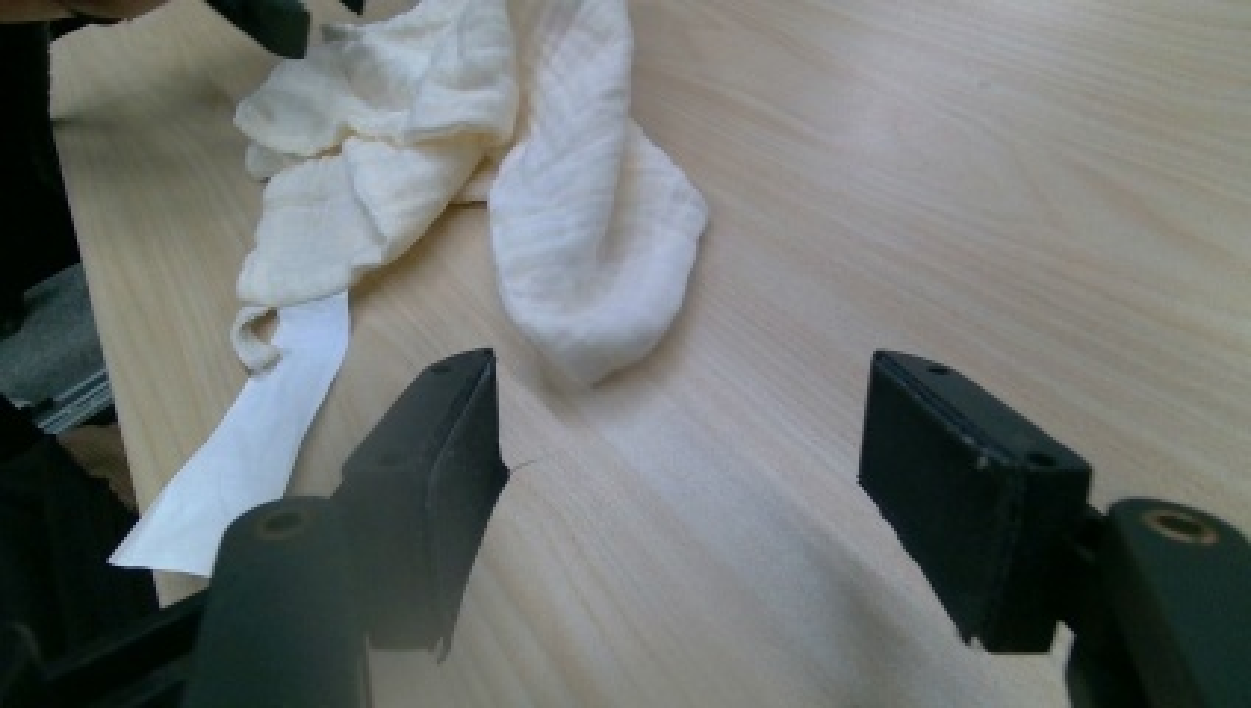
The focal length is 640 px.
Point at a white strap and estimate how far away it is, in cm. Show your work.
Position in the image: (252, 443)
Endpoints: (165, 571), (347, 310)
Apparent size = √((347 − 165)² + (571 − 310)²) = 318 px
Real size ≈ 8.5 cm
Depth = focal length × real size ÷ apparent size = 640 × 8.5 ÷ 318 = 17.1 cm
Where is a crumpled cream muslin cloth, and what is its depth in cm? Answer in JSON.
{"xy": [591, 222], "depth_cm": 18.9}
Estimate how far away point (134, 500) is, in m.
0.271
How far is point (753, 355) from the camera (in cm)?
16.3
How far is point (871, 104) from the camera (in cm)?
21.5
